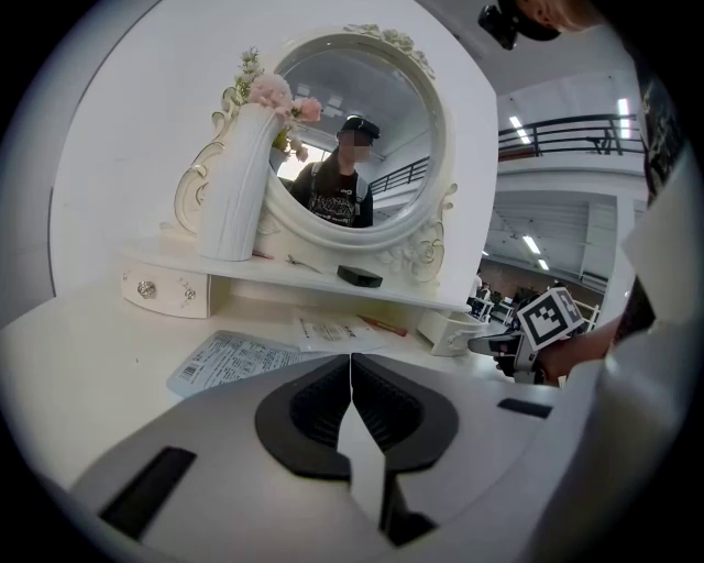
(1) I want to know how far the surface at (460, 205) is from the surface at (341, 253).
Solution: 41.0 cm
(2) What is the depth value of the surface at (460, 205)?
Solution: 43.5 cm
(3) farther from camera: the surface at (341, 253) than the surface at (242, 254)?
Solution: yes
(4) How far does the camera sit from the surface at (453, 165)?
Solution: 37.3 cm
(5) Is it the case that the surface at (438, 260) is closer to the camera than the surface at (300, 290)?
Solution: no
(6) The surface at (414, 202) is less than 60 cm from camera, true?
Solution: yes
(7) So how far is the surface at (300, 290) from the surface at (438, 260)?
Solution: 38.1 cm
(8) What's the as-the-crow-flies distance from the surface at (242, 254) to the surface at (414, 202)?
Solution: 39.5 cm
